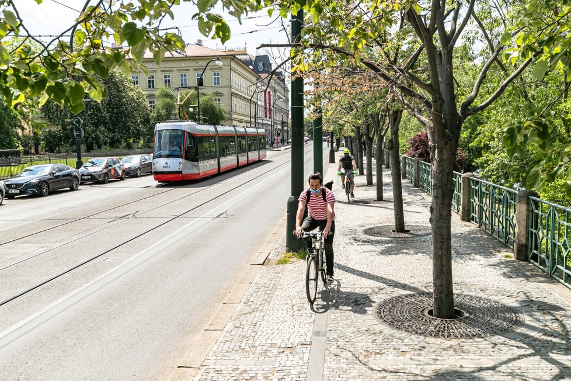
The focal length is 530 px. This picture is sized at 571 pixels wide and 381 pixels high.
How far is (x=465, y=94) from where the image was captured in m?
12.2

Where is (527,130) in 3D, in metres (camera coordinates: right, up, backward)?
(1.78, 0.44, -3.88)

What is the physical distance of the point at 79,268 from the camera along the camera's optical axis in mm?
9531

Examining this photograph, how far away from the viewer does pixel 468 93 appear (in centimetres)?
1249

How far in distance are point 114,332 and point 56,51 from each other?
3.45 m

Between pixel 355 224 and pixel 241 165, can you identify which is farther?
pixel 241 165

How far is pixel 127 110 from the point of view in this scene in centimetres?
6066

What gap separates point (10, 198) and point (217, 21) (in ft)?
75.2

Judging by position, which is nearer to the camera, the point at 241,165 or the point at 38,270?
the point at 38,270

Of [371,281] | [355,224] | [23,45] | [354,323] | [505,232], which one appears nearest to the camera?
[23,45]

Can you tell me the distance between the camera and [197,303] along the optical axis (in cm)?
748

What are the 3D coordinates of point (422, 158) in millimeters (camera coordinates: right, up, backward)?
(6872, 1620, -26391)

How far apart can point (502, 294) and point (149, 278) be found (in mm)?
5476

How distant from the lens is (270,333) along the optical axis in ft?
19.5

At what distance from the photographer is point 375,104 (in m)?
13.4

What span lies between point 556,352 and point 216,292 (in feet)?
15.4

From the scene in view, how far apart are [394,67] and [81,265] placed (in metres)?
6.61

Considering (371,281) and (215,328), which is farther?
(371,281)

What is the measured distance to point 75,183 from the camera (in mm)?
26609

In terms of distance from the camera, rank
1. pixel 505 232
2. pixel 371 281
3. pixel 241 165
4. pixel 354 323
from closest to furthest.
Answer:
pixel 354 323 < pixel 371 281 < pixel 505 232 < pixel 241 165

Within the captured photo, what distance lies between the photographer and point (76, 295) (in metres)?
7.89

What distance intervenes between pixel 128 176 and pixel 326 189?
2798 cm

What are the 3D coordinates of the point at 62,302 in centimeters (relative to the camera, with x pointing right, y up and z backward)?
(-318, -161, -755)
